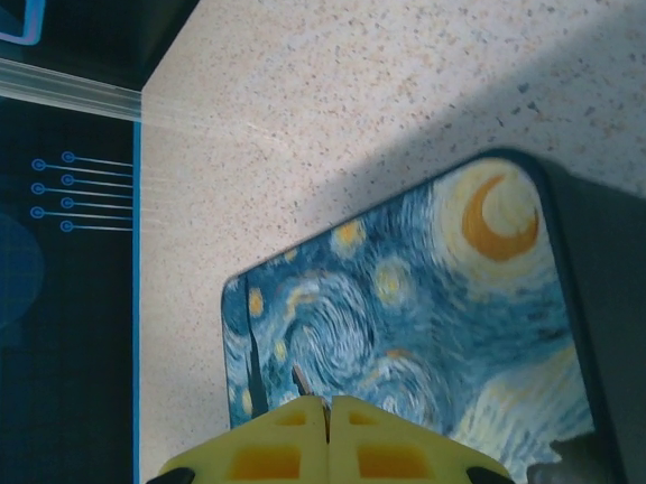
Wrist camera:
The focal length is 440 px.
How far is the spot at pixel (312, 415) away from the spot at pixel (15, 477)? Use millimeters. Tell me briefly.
I'd say 736 millimeters.
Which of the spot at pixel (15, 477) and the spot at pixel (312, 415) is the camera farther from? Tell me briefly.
Farther: the spot at pixel (15, 477)
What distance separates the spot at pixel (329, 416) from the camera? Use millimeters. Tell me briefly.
About 79 millimeters from the camera.
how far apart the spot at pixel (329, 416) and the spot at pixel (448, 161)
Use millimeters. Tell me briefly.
Just about 157 millimeters.
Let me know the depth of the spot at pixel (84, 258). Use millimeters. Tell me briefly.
Approximately 688 millimeters.
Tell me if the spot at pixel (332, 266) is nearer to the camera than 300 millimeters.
Yes.
